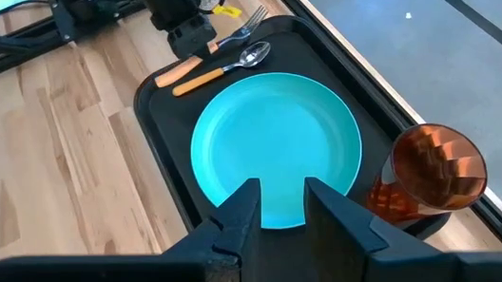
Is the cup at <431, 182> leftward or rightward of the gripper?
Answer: Easy: right.
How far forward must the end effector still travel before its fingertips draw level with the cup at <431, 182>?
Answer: 9.1 inches or so.
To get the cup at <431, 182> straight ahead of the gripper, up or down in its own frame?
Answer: Move the gripper down.
